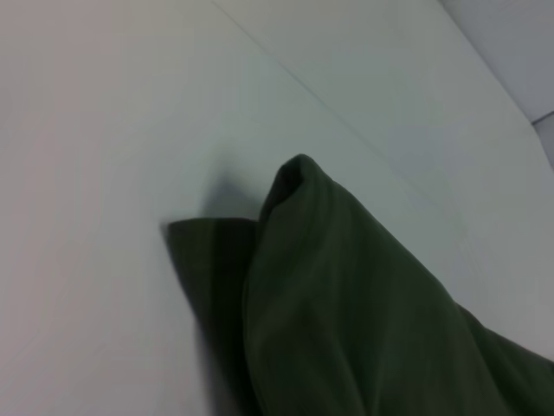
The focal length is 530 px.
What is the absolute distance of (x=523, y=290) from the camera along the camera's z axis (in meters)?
0.522

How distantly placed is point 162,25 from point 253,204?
0.317 ft

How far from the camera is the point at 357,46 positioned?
0.472 m

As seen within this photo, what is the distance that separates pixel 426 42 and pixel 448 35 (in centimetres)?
18.1

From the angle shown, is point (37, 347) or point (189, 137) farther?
point (189, 137)

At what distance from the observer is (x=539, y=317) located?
0.521m

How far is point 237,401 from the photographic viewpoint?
0.181 m

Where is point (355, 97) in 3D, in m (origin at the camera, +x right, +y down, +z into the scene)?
(0.066, -0.089, 0.412)

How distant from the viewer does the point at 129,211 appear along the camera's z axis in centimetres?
18.5

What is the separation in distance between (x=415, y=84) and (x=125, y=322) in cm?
48.4

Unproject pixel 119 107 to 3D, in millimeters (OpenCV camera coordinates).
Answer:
(-58, -40, 205)

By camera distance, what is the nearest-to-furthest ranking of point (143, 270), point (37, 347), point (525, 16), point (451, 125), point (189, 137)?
1. point (37, 347)
2. point (143, 270)
3. point (189, 137)
4. point (451, 125)
5. point (525, 16)

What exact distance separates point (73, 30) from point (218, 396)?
14.6 cm

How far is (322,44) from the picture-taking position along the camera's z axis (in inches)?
16.09

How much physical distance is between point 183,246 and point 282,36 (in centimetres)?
21.5

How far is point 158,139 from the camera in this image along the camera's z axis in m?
0.213

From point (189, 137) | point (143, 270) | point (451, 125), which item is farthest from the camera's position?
point (451, 125)

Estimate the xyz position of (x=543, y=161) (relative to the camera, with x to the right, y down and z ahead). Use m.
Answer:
(0.514, -0.095, 1.007)

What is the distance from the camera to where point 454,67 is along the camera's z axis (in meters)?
0.778

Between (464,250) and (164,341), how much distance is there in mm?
333

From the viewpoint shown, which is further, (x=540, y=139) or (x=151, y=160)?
(x=540, y=139)

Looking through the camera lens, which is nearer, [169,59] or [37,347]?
[37,347]

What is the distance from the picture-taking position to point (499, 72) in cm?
103.0
